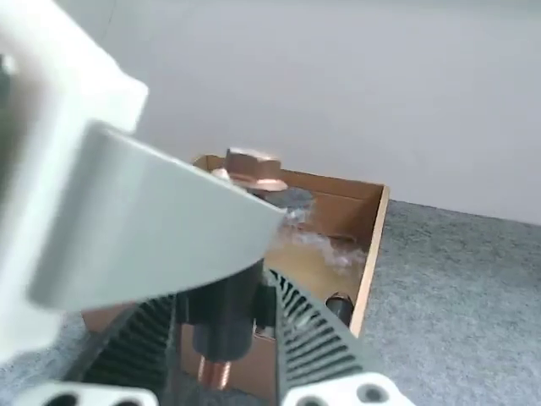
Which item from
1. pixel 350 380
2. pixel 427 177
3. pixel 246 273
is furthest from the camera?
pixel 427 177

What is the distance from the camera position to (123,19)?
436 mm

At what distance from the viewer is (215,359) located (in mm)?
115

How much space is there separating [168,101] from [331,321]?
0.419 meters

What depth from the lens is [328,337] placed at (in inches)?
3.59

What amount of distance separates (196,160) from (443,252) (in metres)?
0.241

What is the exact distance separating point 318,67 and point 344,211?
154 mm

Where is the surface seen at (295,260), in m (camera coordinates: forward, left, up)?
(0.334, -0.027, -0.057)

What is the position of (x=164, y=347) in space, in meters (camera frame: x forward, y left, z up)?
(0.088, 0.023, -0.035)

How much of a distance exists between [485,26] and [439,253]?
201 mm

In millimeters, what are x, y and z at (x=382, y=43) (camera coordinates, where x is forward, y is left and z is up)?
(365, -111, 143)

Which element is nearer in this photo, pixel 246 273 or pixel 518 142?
pixel 246 273

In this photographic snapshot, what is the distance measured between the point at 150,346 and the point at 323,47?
0.357 metres

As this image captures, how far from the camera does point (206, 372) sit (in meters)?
0.117

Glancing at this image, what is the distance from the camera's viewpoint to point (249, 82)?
0.423m

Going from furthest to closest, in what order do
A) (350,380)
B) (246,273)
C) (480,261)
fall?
(480,261)
(246,273)
(350,380)

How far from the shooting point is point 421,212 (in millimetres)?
406

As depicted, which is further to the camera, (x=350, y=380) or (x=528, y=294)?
(x=528, y=294)

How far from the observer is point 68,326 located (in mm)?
279

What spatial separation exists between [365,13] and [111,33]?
28.9cm

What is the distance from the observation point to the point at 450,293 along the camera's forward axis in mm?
300

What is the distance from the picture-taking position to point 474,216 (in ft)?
1.306
